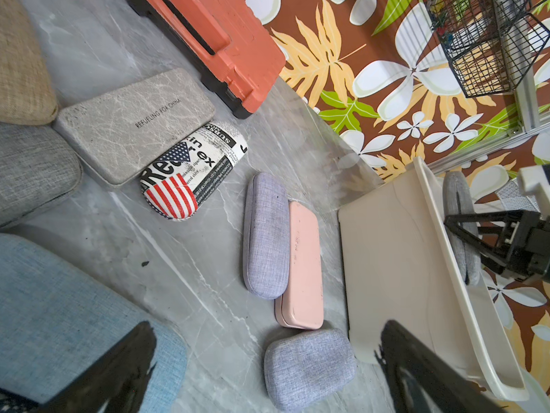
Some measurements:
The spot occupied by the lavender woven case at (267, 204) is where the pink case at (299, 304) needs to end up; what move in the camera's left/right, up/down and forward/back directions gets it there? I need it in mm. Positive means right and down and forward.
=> -40, -117, 15
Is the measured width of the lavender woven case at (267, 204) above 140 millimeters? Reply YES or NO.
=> NO
